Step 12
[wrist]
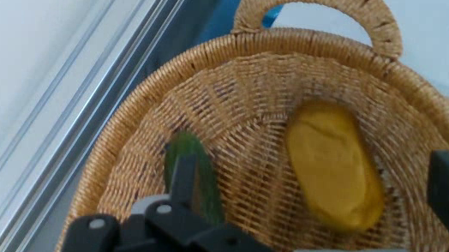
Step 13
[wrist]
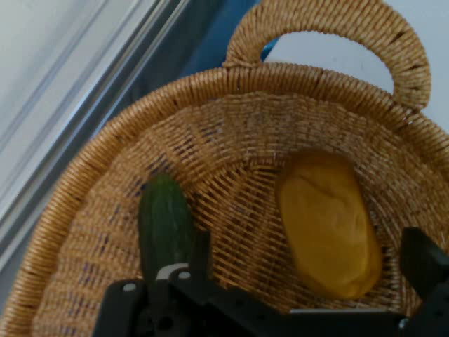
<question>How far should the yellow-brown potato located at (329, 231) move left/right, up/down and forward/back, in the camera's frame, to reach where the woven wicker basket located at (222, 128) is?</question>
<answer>2.3 in left; 2.4 in up; 2.2 in forward</answer>
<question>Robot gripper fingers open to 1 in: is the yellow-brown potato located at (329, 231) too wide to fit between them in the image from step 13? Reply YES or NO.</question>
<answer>YES</answer>
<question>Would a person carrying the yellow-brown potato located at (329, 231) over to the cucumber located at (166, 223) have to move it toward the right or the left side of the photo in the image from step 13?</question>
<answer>Left</answer>
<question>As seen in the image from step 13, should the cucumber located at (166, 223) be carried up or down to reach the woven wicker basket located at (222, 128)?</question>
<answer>Up</answer>
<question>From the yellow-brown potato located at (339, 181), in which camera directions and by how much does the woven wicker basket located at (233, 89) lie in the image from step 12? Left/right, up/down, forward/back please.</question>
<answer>2.5 in left; 2.2 in up; 2.8 in forward</answer>
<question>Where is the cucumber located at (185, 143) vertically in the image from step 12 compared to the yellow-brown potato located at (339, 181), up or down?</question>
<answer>Up</answer>
